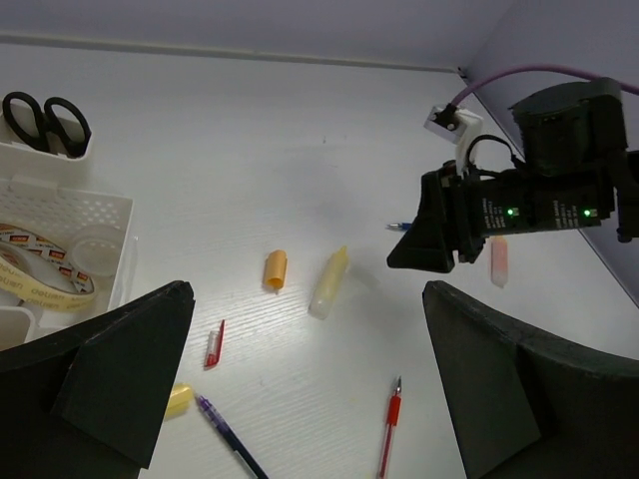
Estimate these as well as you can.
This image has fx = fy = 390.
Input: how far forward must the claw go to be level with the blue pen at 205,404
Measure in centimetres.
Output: 2.9 centimetres.
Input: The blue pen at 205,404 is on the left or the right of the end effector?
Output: It's left for the blue pen at 205,404.
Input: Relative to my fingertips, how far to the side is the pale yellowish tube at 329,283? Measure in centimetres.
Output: From here, 1.6 centimetres to the right.
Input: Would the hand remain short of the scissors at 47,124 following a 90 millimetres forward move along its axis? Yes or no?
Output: Yes
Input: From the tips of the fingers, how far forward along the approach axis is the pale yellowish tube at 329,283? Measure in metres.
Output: Roughly 0.176 metres.
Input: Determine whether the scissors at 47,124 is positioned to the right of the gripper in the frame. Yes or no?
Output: No
